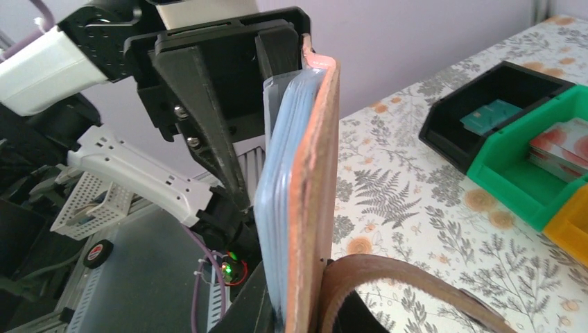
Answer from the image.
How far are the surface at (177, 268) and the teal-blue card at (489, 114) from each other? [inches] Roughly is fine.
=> 26
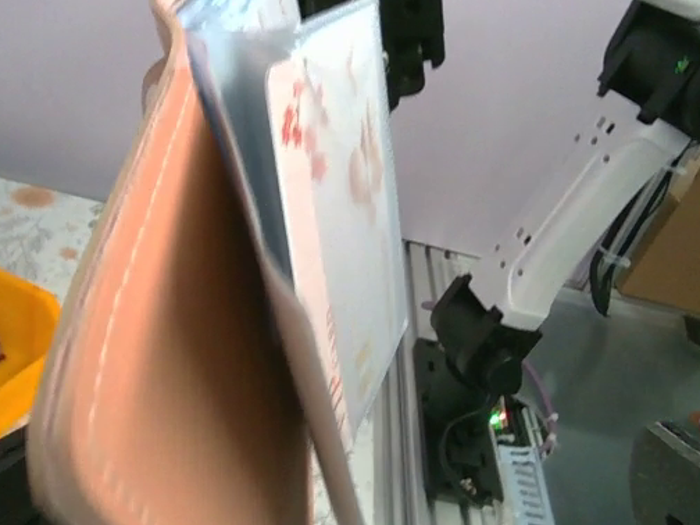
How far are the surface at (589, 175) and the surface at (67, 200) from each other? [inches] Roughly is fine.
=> 24
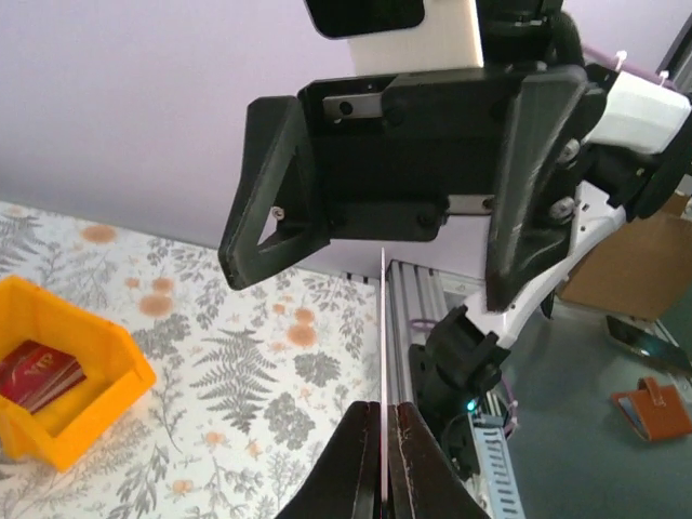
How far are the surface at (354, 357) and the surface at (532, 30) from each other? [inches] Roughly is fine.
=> 20
